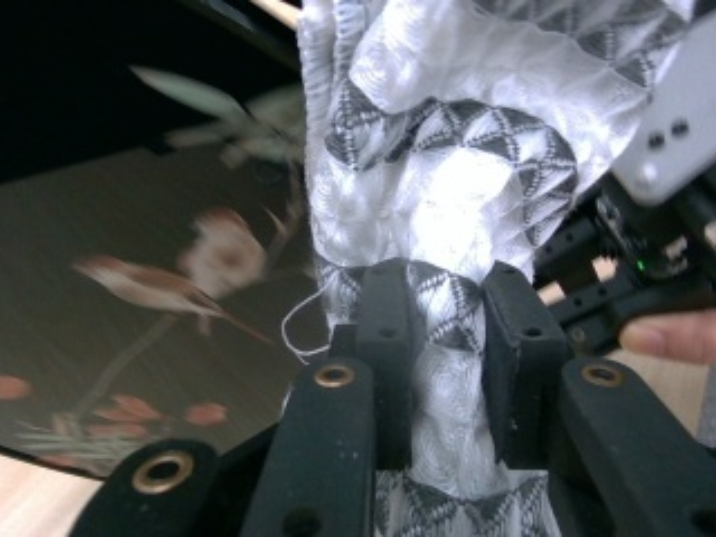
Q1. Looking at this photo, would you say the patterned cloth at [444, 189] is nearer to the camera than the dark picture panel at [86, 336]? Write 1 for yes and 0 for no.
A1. 1

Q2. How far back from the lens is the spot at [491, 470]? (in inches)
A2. About 3 in

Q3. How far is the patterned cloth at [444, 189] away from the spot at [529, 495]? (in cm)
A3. About 6 cm

